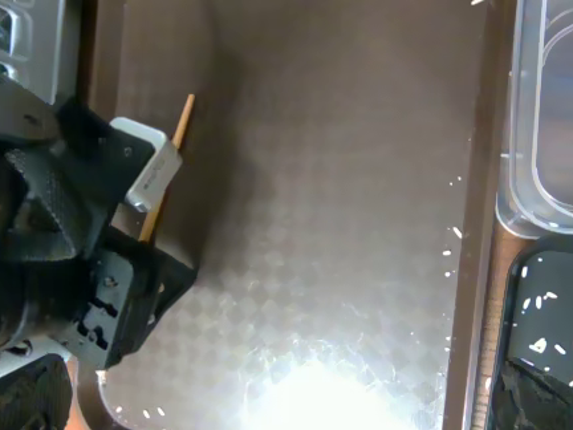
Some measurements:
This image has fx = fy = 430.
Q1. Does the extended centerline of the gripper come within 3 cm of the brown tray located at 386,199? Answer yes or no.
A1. No

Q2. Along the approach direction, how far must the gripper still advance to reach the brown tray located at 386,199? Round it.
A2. 18 cm

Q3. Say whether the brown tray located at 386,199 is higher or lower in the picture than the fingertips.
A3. Higher

